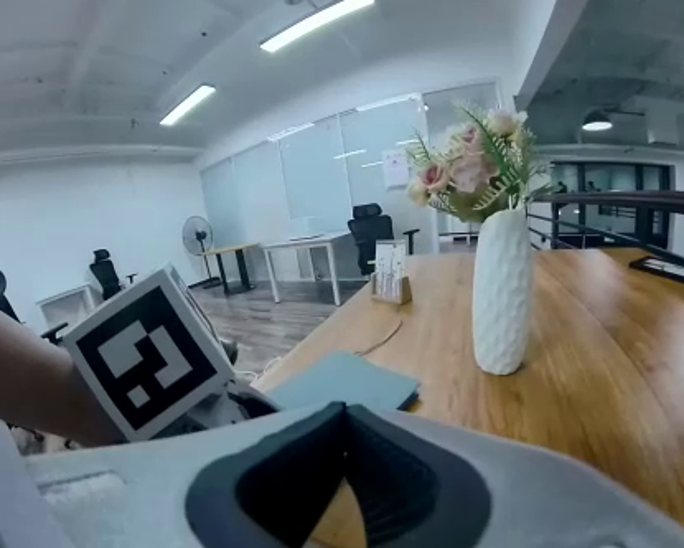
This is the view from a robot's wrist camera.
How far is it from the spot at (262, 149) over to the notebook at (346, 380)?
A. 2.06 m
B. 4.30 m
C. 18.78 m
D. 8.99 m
B.
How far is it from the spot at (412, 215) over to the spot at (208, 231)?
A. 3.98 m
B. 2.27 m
A.
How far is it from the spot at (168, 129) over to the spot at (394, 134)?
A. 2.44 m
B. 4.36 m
B.
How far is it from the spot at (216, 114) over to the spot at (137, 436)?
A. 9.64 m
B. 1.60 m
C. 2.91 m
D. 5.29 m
D.
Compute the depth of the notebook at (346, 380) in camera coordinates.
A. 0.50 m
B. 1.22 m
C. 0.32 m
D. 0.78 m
C.
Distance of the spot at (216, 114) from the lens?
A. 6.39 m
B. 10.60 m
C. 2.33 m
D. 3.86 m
D.
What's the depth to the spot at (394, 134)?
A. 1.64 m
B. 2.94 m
B.
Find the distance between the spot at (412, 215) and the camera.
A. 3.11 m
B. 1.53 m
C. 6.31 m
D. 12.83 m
A.
